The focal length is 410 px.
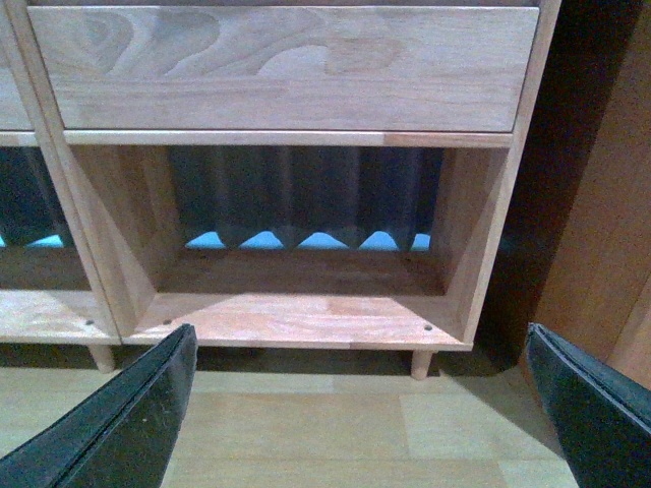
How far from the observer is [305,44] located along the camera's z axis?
1.418 ft

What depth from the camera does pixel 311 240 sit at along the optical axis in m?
0.915

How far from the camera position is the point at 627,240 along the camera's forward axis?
1.635 feet

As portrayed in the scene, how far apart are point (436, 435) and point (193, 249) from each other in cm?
62.3

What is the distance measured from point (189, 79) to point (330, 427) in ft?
1.846

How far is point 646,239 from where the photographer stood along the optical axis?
471 millimetres

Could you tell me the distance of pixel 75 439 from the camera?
64 mm

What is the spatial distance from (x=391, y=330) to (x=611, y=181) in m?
0.387

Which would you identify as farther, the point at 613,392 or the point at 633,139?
the point at 633,139

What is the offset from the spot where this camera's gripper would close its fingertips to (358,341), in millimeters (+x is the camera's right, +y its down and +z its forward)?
(47, 131, 576)

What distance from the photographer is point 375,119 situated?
471mm

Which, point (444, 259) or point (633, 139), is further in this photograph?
point (444, 259)

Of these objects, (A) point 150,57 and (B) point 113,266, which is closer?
(A) point 150,57

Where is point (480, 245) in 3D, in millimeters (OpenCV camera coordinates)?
(224, -5, 584)

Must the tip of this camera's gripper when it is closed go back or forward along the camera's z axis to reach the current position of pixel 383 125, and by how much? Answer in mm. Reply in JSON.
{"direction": "forward", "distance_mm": 374}

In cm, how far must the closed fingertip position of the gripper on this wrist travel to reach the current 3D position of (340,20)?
41.4

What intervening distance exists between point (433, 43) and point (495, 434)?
602 millimetres

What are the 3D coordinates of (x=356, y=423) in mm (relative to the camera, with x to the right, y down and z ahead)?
(53, 295, 683)

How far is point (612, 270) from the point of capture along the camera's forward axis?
52.4 centimetres

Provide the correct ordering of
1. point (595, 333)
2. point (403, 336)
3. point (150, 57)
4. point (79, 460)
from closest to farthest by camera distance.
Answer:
point (79, 460), point (150, 57), point (595, 333), point (403, 336)

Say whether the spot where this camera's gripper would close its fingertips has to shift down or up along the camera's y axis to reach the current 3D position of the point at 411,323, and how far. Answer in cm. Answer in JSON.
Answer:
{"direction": "down", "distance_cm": 10.9}

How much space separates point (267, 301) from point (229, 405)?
195 mm

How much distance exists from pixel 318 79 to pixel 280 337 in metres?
0.419

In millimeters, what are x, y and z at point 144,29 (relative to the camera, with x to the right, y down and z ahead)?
(-192, -234, 427)

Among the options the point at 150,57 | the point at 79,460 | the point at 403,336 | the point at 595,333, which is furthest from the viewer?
the point at 403,336

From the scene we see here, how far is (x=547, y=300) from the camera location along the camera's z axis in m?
0.665

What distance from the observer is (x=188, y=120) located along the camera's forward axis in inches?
18.71
